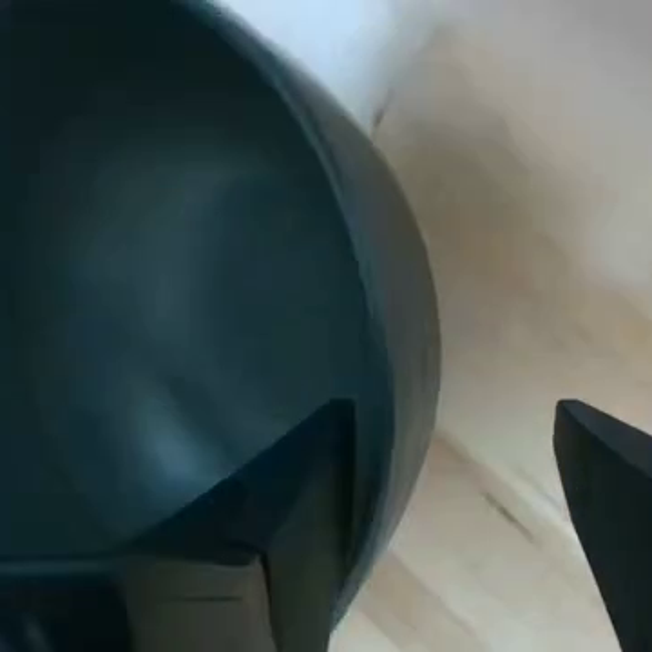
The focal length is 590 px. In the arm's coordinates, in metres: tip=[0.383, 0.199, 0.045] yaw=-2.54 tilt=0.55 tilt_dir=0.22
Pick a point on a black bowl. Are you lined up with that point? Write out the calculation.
Black bowl: pixel (160, 287)
Where the gripper would land: (551, 369)
Error right in the picture: about -0.107 m
Error up in the picture: about 0.019 m
Picture right, in the arm's axes = (cos(yaw), sin(yaw)) = (cos(-2.54), sin(-2.54)) = (-0.824, -0.566)
Picture up, in the arm's axes = (-sin(yaw), cos(yaw)) = (0.566, -0.824)
Move = error right * picture right + error up * picture up = -0.107 * (-0.824, -0.566) + 0.019 * (0.566, -0.824) = (0.099, 0.045) m
New position = tip + move = (0.383, 0.199) + (0.099, 0.045) = (0.482, 0.244) m
Length of the move = sqrt(0.099^2 + 0.045^2) = 0.109 m
Lined up (within 0.02 m)? 0.109 >= 0.02, so no
